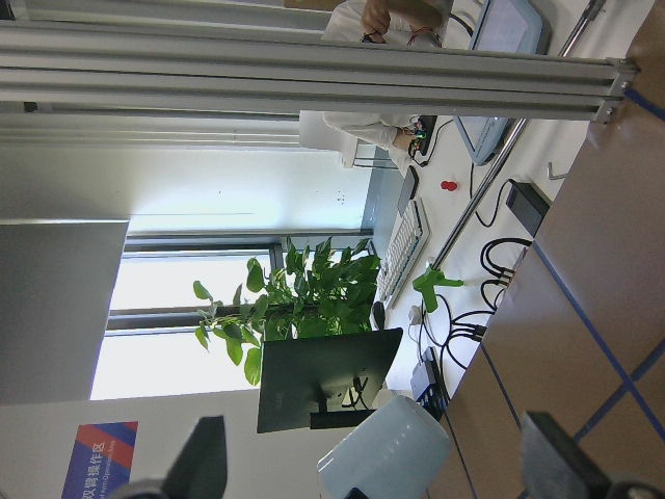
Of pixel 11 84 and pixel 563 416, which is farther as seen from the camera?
pixel 563 416

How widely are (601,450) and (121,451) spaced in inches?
96.51

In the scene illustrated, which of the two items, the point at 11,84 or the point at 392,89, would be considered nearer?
the point at 11,84

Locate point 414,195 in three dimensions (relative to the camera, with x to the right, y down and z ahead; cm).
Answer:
(22.5, -15.2, 136.8)

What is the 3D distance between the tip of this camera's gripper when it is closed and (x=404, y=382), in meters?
1.365

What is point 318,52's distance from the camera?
446mm

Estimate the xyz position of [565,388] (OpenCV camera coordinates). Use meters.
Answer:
(0.309, 0.186, 0.645)

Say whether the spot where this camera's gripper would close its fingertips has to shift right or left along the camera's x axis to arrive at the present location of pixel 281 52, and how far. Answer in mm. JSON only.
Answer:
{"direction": "left", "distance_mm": 61}

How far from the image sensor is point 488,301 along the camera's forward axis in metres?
0.918

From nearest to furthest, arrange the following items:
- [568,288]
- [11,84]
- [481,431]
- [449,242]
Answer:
[11,84]
[568,288]
[481,431]
[449,242]

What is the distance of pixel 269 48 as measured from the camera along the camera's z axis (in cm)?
44.0

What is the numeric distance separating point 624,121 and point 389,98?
10.63 inches

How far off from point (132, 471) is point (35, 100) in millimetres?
2421

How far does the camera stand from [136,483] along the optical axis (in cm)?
12.5

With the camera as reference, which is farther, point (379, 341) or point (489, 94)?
point (379, 341)

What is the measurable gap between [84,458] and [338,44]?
262.5 centimetres

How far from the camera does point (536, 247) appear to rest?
69.9 cm

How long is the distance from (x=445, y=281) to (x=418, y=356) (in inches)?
14.37

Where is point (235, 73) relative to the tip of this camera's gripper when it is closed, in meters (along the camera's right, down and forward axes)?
(-0.103, -0.219, 0.283)

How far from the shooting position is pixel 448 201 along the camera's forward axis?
45.40 inches

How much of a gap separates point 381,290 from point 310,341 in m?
0.593

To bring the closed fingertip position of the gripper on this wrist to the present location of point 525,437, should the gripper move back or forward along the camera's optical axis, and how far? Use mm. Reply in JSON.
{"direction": "back", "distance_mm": 18}

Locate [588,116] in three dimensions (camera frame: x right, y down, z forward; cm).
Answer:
(28.4, -14.8, 54.0)

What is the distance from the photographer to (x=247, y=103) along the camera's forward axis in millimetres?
464

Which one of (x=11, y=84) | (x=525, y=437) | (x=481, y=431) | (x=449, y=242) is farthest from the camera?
(x=449, y=242)

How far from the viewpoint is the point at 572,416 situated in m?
0.633

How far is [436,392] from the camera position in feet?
3.848
